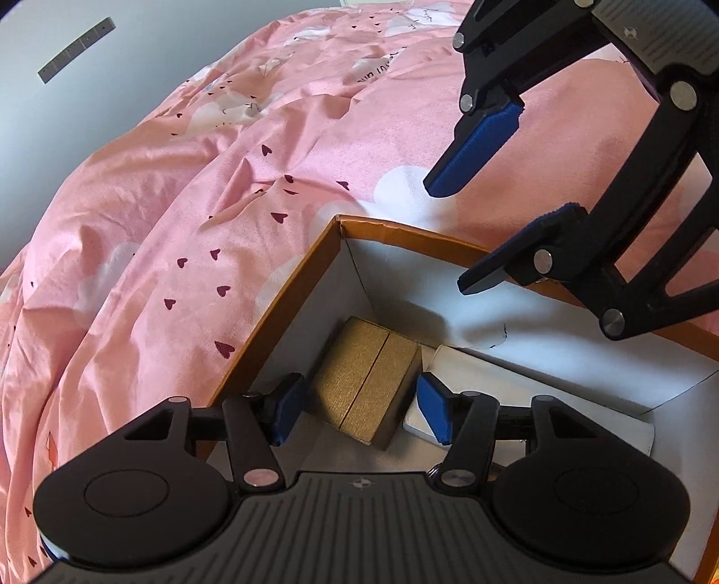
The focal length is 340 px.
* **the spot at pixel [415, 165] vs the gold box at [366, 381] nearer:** the gold box at [366, 381]
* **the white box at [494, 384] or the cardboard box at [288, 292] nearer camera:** the cardboard box
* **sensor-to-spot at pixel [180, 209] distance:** 33 cm
